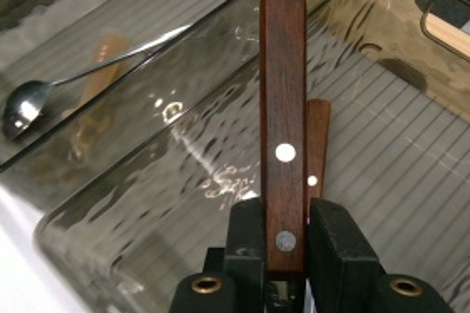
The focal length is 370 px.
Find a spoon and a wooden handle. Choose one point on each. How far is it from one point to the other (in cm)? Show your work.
Spoon: pixel (20, 109), depth ≈ 25.5 cm
Wooden handle: pixel (281, 61), depth ≈ 9.5 cm
Offset across the image ≈ 17.2 cm
Depth offset = 25.5 − 9.5 = 16.0 cm
Straight-line distance = √(offset across the image² + depth offset²) = √(17.2² + 16.0²) = 23.5 cm
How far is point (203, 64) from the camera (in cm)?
21.6
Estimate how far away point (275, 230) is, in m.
0.091
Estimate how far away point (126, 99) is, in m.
0.190
